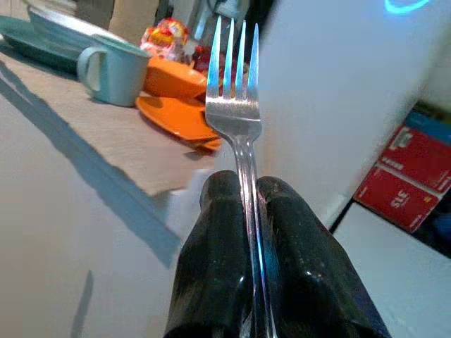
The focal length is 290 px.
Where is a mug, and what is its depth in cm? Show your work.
Position in the image: (113, 80)
Edges: (78, 61), (144, 79)
Span in pixels = sqrt((144 - 78)^2 + (79 - 61)^2) = 68 px
Actual span: about 9.2 cm
Distance from the camera = focal length * actual span / span in pixels = 290 * 9.2 / 68 = 39.2 cm
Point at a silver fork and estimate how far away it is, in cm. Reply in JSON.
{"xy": [234, 116], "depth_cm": 12.7}
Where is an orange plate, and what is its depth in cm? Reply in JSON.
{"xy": [162, 109], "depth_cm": 45.3}
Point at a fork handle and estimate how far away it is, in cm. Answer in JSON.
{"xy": [242, 144], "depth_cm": 11.6}
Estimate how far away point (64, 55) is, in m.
0.43
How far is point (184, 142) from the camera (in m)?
0.37
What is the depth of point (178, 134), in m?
0.37
